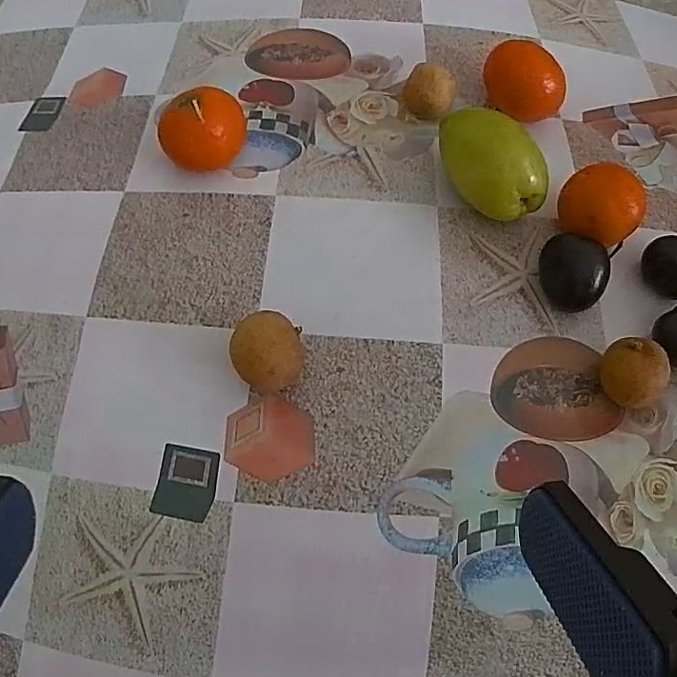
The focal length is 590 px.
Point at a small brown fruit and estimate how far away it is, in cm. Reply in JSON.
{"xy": [264, 342], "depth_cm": 18.4}
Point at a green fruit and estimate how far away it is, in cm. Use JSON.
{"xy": [491, 161], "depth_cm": 19.9}
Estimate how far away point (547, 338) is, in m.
0.20
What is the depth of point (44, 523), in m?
0.18
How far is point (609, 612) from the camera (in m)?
0.07
